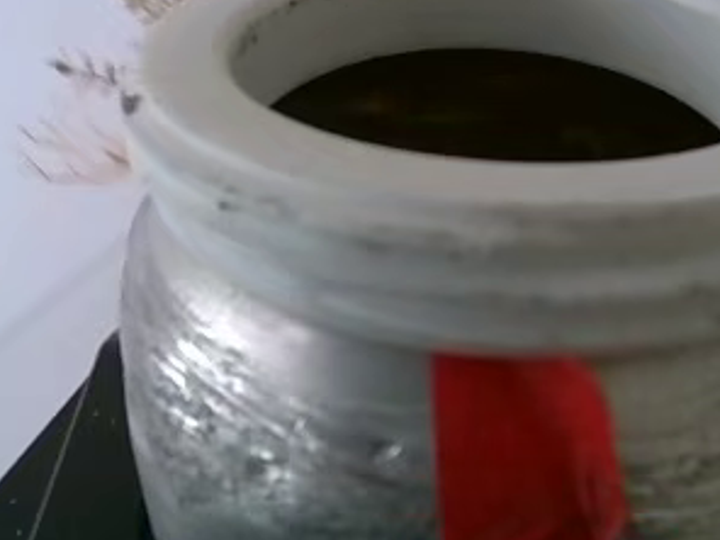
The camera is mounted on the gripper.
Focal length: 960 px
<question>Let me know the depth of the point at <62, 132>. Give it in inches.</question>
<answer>Roughly 22.1 in</answer>
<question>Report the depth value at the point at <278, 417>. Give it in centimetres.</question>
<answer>Roughly 5.6 cm</answer>
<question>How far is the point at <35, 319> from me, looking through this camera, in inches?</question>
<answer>Roughly 23.5 in</answer>
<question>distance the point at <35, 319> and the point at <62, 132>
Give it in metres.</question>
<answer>Roughly 0.120 m</answer>
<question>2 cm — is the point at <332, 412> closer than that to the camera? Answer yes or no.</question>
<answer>No</answer>
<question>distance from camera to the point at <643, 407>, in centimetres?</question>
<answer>Roughly 5.5 cm</answer>
